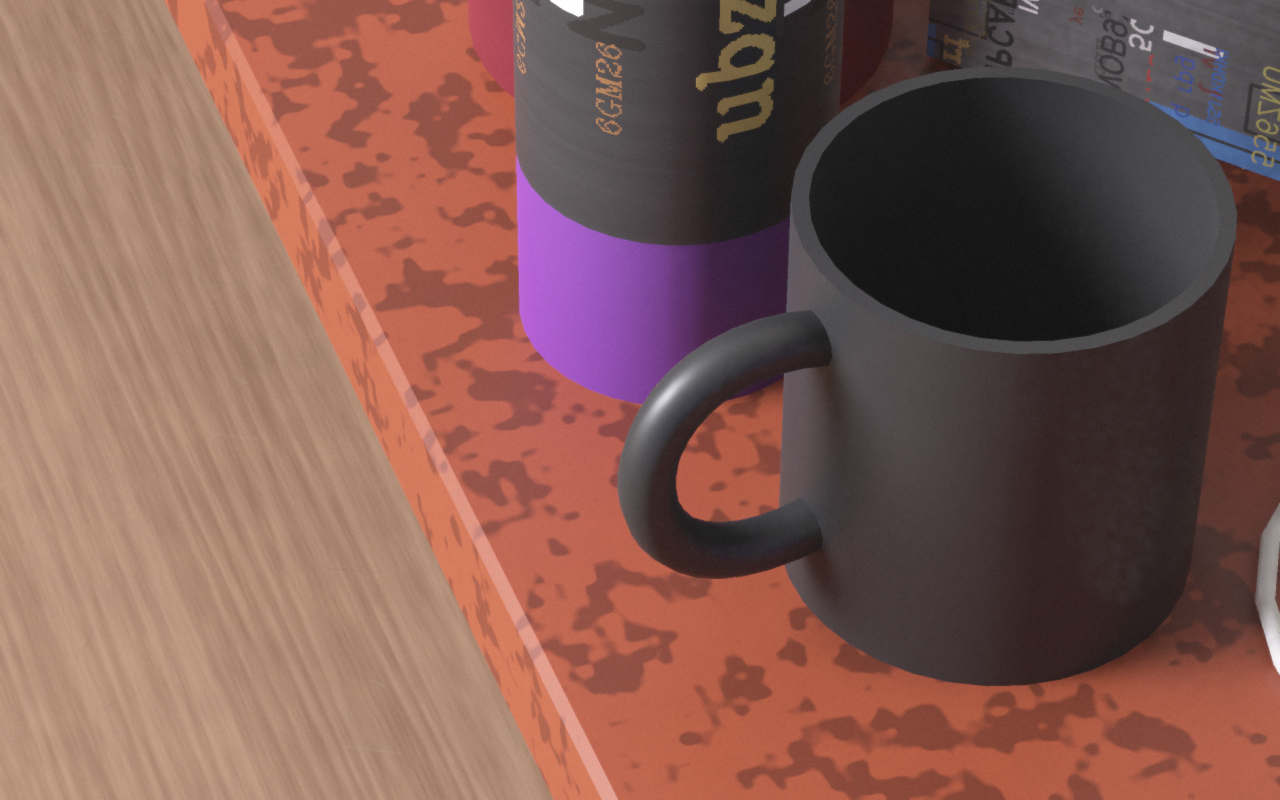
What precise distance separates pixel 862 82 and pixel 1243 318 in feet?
0.33

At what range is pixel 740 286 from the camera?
749mm

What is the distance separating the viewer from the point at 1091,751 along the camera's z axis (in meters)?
0.70

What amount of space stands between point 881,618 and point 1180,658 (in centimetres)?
5.4

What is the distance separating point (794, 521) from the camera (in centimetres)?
71.0

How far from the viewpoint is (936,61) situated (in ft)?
2.77

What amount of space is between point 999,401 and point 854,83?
0.584 feet

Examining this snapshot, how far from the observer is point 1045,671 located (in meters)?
0.71

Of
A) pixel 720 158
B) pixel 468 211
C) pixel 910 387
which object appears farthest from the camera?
pixel 468 211

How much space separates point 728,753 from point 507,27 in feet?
0.61

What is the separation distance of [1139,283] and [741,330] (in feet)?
0.29

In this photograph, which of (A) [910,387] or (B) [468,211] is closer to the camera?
(A) [910,387]

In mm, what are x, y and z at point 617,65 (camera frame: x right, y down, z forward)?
(-4, -59, 713)

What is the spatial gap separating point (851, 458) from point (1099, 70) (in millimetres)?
160

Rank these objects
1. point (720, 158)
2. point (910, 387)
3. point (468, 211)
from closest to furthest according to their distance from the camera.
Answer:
point (910, 387) < point (720, 158) < point (468, 211)

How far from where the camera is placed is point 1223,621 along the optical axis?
2.380 ft

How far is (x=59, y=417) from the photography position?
1796 millimetres

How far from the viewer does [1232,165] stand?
81.9 cm

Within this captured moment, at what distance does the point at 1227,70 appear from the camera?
2.637 ft

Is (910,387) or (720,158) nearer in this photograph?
(910,387)

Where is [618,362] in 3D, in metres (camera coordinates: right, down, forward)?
(-0.004, -0.007, 0.761)

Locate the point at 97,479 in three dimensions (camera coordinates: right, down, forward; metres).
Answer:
(-0.235, 0.034, 1.767)
